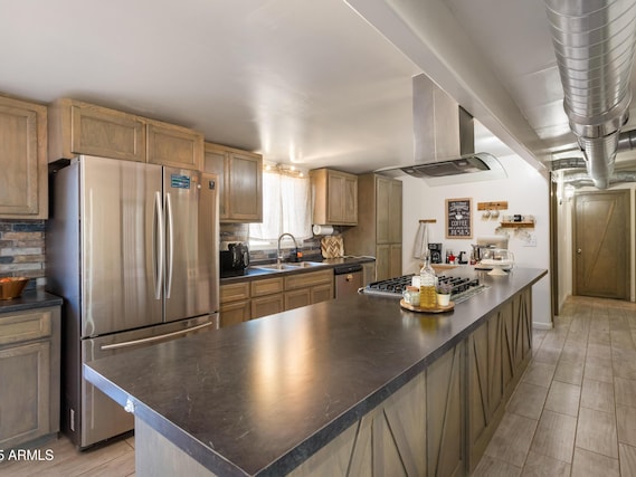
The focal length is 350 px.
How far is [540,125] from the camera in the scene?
313cm

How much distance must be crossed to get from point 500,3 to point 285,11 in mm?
941

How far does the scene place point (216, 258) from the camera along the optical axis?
9.73 ft

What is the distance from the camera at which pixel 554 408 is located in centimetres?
252

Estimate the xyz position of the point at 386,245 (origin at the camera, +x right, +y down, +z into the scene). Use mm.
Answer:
(1083, 104, 5451)

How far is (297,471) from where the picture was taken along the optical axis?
2.78 ft

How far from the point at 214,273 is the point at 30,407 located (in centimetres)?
139

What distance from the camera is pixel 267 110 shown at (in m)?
2.72

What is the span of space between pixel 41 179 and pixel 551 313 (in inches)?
220

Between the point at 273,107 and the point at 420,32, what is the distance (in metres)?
1.53

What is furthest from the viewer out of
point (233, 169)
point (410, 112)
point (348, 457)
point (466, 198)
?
point (466, 198)

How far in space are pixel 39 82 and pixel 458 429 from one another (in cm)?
312

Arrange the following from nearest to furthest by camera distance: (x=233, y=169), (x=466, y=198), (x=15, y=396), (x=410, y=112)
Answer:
(x=15, y=396) < (x=410, y=112) < (x=233, y=169) < (x=466, y=198)

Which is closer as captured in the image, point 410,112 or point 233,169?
point 410,112

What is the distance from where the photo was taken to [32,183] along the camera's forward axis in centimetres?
246

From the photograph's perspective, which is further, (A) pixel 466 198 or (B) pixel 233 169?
(A) pixel 466 198

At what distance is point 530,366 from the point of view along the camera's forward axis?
3.28m

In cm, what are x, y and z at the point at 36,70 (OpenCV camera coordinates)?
(-162, -97, 207)

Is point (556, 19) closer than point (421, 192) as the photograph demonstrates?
Yes

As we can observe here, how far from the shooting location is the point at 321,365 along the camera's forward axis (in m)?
1.14

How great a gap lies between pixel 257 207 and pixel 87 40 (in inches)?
91.3

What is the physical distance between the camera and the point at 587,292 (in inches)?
261

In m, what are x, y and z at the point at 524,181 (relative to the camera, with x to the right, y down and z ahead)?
(2.77, -0.76, 4.55)
